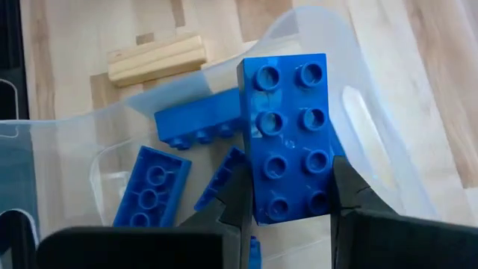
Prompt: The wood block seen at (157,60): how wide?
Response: 0.028 m

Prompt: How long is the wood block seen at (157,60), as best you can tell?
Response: 0.077 m

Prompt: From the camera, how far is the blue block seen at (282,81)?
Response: 0.085 m

